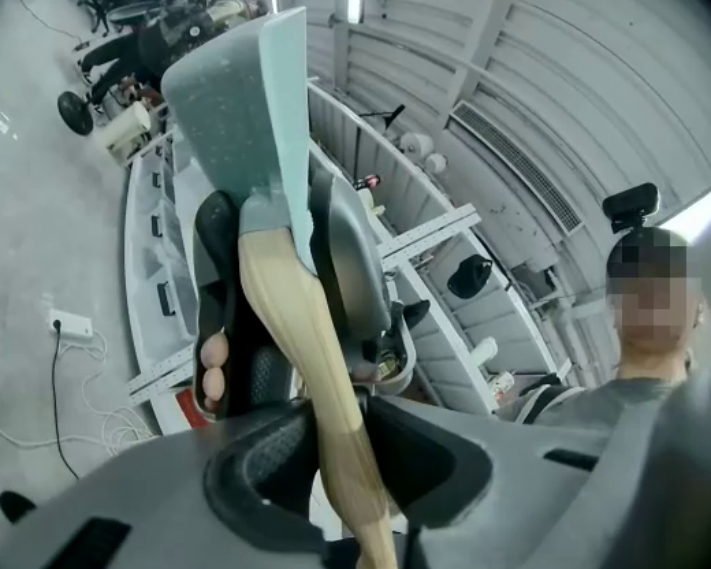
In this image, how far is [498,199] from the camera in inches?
53.18

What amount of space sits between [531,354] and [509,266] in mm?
902

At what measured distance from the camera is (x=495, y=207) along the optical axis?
140.3cm

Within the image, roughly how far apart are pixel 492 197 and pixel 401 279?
118.6cm

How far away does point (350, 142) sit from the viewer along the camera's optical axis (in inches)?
57.79

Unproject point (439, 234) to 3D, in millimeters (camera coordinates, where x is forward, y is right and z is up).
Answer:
(953, 404, 242)

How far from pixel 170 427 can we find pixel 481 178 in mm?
2501

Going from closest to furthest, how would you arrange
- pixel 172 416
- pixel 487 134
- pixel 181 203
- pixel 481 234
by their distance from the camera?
pixel 172 416
pixel 181 203
pixel 487 134
pixel 481 234

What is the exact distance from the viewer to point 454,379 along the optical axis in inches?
35.80

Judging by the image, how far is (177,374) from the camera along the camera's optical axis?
61.7cm

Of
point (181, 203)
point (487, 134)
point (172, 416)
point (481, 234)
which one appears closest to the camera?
point (172, 416)

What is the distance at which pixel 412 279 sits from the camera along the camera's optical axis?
851 millimetres

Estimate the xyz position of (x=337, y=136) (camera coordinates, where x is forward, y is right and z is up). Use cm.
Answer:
(156.7, -14.2, 127.6)

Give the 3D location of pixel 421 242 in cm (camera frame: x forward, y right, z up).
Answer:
(92.4, 30.4, 19.3)

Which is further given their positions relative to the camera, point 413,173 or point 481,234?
point 481,234

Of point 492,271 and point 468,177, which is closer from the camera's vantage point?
point 492,271

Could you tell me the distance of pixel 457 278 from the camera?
853 mm

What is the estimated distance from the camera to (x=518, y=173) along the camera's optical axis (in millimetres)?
1151

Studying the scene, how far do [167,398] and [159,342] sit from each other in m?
0.31

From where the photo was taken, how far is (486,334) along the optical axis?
1.18 meters

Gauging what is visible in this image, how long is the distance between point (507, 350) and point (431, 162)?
1.26 meters

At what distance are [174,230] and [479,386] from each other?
72.56 inches

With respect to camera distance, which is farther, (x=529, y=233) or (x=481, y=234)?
(x=481, y=234)
